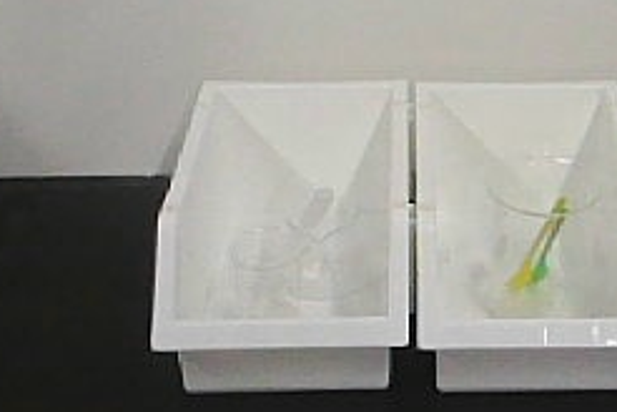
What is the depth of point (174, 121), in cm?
99.7
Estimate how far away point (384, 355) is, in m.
0.760
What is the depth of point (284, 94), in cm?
92.3
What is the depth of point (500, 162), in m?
0.940
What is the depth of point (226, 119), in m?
0.921
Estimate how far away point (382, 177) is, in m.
0.948
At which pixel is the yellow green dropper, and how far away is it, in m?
(532, 272), 0.860 m
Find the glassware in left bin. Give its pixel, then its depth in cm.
(294, 270), 88.0 cm
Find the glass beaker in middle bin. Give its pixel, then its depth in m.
(532, 214), 0.941 m
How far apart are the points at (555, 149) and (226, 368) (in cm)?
30.4
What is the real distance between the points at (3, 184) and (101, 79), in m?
0.128
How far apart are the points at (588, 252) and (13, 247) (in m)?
0.429
